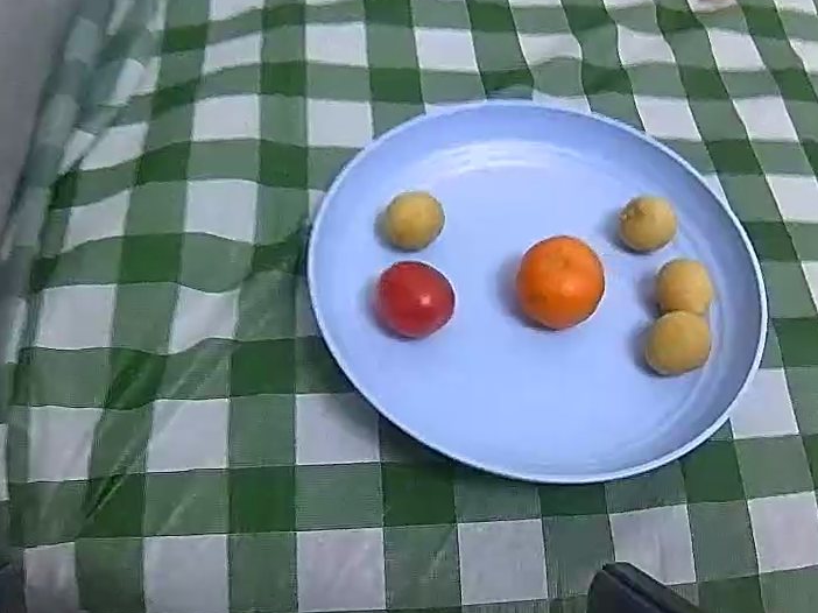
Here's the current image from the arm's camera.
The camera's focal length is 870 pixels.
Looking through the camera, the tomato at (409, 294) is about 13.4 in away.
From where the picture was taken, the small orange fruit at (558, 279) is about 13.2 in away.
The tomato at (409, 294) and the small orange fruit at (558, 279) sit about 2.4 in from each other.
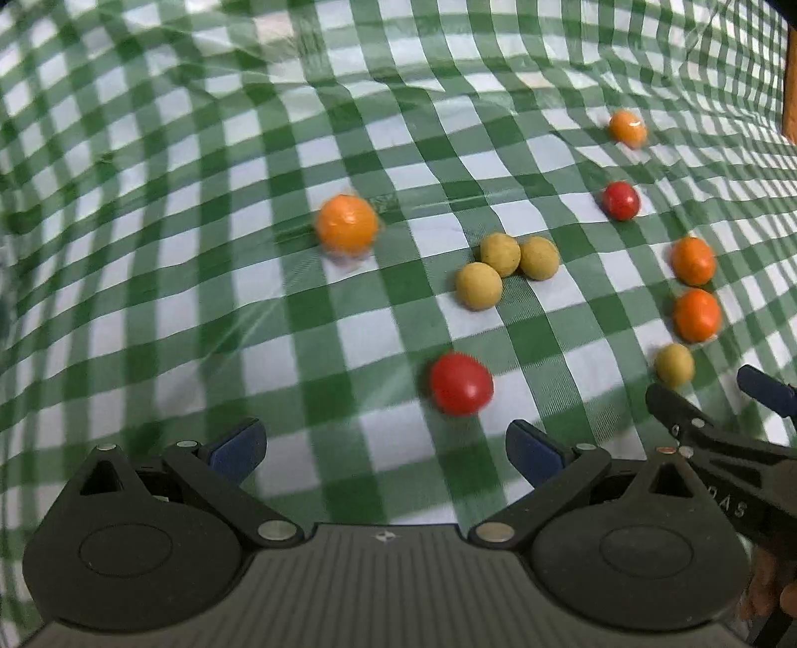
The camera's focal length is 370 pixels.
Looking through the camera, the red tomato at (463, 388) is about 6.7 in away.
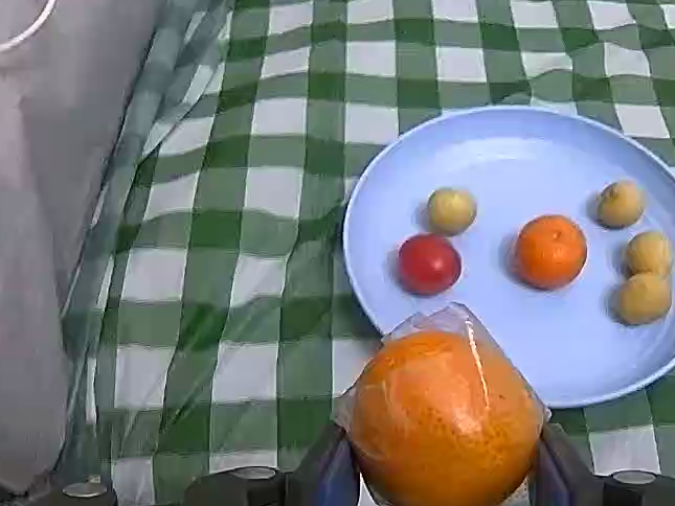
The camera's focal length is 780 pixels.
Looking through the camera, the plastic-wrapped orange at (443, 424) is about 5.0 in away.
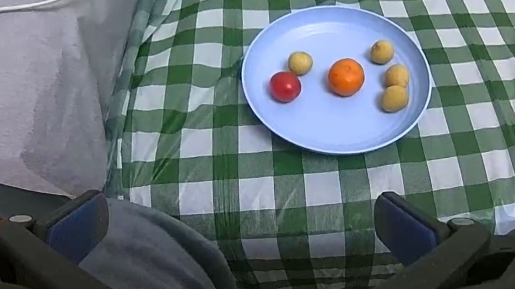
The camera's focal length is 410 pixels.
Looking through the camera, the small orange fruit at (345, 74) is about 15.5 in away.
